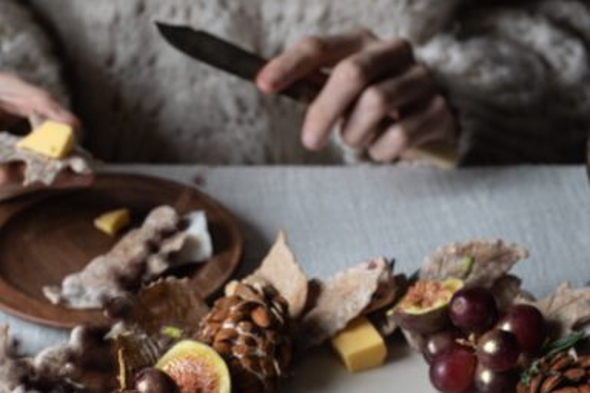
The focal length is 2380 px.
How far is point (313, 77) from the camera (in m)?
1.479
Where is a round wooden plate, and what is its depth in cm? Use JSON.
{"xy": [73, 242], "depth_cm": 136.9}
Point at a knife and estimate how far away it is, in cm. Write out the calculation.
Pixel: (253, 68)
Edge pixels: (154, 22), (453, 164)
Size in the image = √((453 − 154)² + (164 − 22)²) = 331 px
Physical size ≈ 20.3 cm
Depth = focal length × physical size / size in the image = 2380 × 20.3 / 331 = 146.0 cm
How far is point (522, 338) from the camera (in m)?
1.242
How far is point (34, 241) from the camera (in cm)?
136.7
